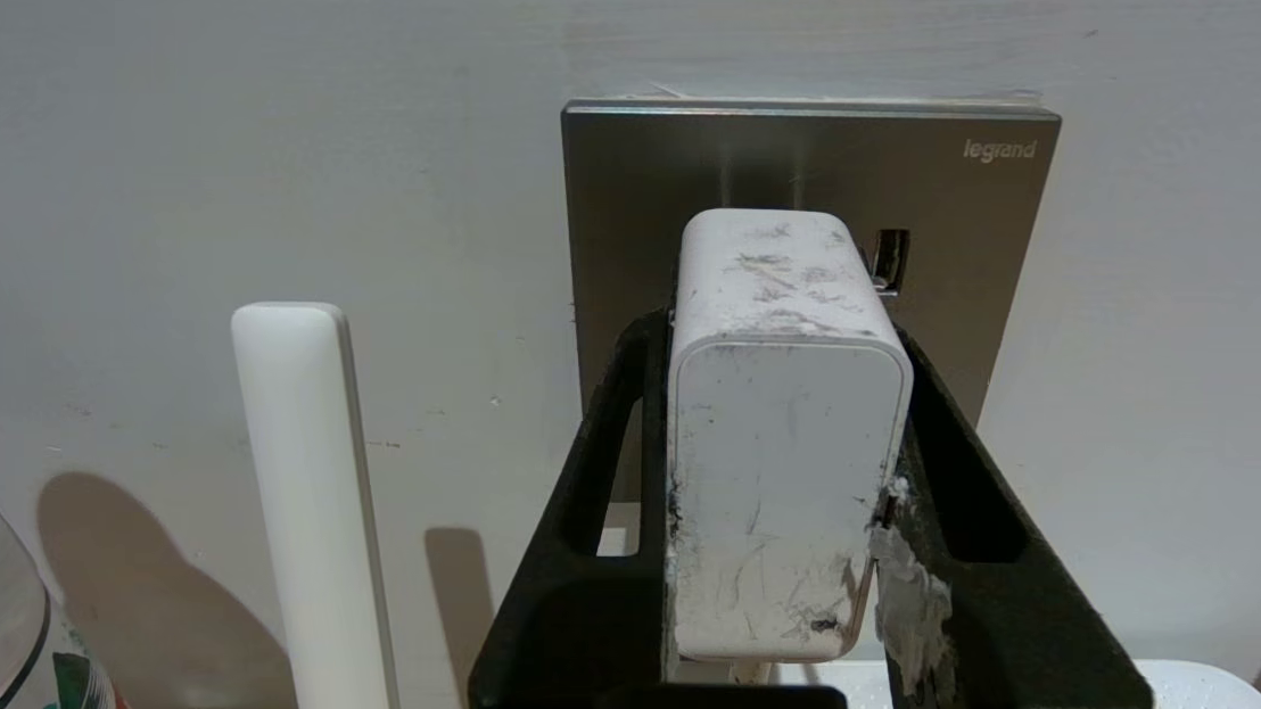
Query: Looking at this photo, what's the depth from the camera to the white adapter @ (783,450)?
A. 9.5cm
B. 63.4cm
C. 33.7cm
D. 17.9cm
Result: A
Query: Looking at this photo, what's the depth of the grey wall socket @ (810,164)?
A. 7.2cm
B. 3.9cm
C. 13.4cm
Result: C
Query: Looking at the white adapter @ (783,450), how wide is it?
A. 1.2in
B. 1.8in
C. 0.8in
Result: A
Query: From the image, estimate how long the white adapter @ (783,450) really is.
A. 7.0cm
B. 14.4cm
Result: A
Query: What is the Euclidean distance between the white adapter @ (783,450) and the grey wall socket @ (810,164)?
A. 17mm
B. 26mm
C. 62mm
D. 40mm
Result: C
